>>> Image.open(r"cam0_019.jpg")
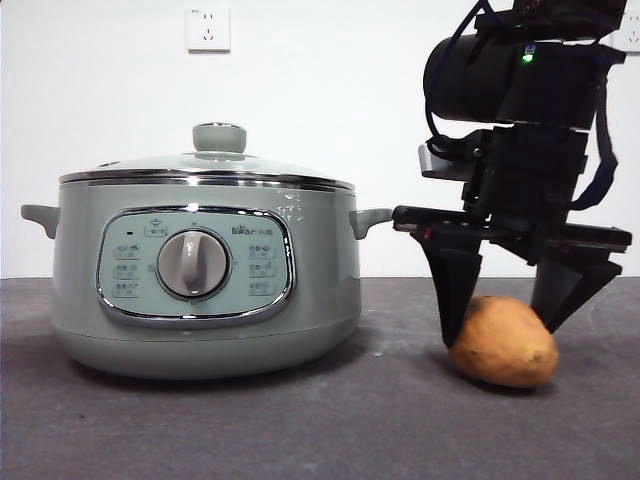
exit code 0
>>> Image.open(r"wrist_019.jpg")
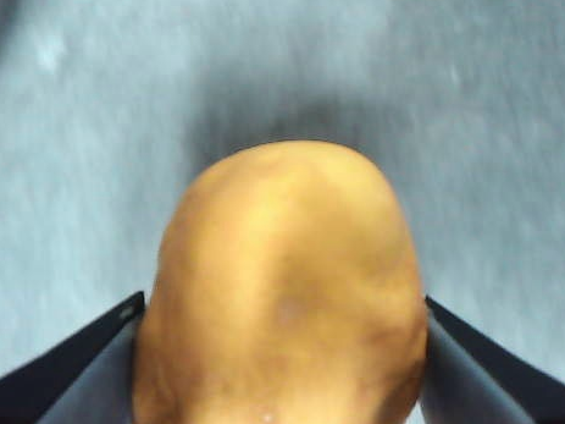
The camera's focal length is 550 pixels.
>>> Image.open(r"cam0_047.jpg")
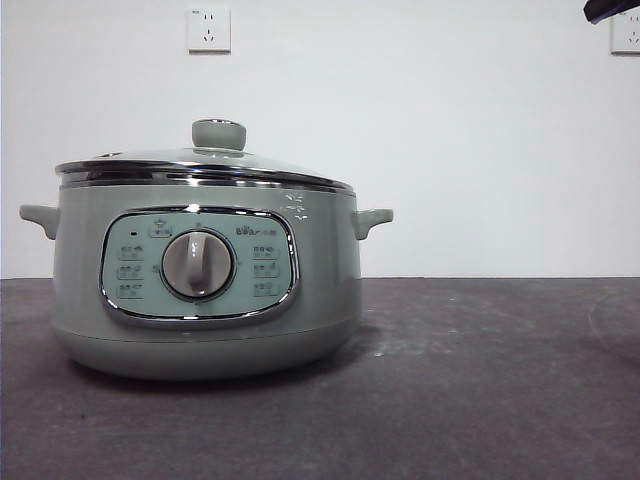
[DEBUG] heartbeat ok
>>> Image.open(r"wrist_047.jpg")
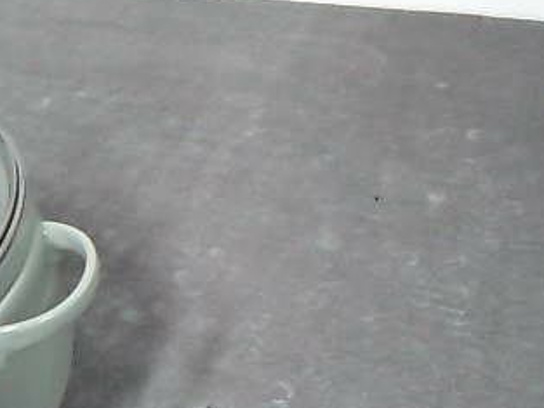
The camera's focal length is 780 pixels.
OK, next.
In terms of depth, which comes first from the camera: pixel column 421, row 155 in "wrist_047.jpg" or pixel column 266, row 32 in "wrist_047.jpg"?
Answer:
Weighing pixel column 421, row 155 in "wrist_047.jpg" against pixel column 266, row 32 in "wrist_047.jpg" for camera distance, the nearer is pixel column 421, row 155 in "wrist_047.jpg".
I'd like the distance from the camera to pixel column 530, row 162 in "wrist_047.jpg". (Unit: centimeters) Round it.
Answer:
The distance between the lens and pixel column 530, row 162 in "wrist_047.jpg" is 59cm.
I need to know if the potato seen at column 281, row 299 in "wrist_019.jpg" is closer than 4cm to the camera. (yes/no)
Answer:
No.
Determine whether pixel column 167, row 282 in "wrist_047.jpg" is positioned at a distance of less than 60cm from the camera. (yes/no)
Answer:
Yes.
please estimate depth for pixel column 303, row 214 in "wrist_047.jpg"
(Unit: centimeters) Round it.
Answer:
Relative to the camera, pixel column 303, row 214 in "wrist_047.jpg" sits at a depth of 54cm.
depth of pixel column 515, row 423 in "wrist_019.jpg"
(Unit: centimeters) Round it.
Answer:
Along the camera's viewing axis, pixel column 515, row 423 in "wrist_019.jpg" is 8cm out.
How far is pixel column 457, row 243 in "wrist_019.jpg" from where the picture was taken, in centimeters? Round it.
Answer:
Pixel column 457, row 243 in "wrist_019.jpg" is at a depth of 15cm.
